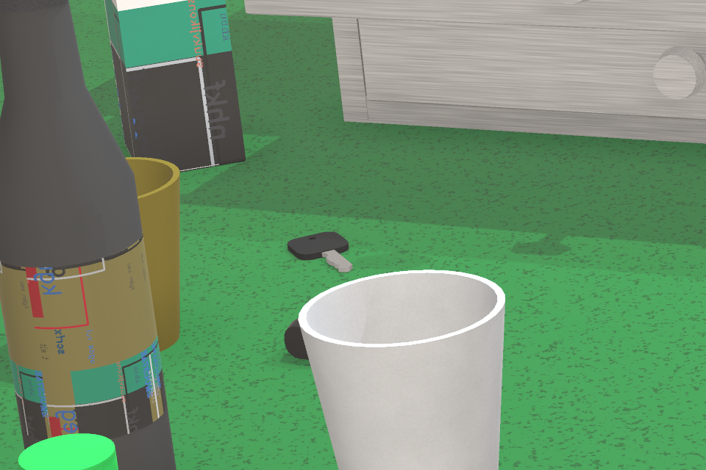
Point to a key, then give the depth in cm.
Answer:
(322,249), 146.1 cm

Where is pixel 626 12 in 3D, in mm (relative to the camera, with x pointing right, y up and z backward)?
(132, 107, -1416)

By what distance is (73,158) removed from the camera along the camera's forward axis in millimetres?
1136

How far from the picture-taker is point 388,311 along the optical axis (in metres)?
1.162

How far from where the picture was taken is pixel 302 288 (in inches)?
55.93

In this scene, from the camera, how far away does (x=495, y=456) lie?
113.4 centimetres

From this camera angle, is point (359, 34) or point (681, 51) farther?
point (359, 34)

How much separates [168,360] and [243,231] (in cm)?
17.3

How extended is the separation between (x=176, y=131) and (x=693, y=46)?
0.287 meters

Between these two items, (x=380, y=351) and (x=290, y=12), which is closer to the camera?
(x=380, y=351)

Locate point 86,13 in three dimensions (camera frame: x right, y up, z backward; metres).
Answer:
(-0.178, 0.148, -1.964)

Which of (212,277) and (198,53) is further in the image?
(198,53)

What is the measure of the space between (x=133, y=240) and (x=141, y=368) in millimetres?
52

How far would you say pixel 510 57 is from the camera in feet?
5.211

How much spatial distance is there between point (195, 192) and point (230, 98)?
0.062m

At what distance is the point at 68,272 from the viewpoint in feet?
3.748

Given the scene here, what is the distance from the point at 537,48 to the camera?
62.13 inches

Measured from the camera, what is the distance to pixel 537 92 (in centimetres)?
158.7
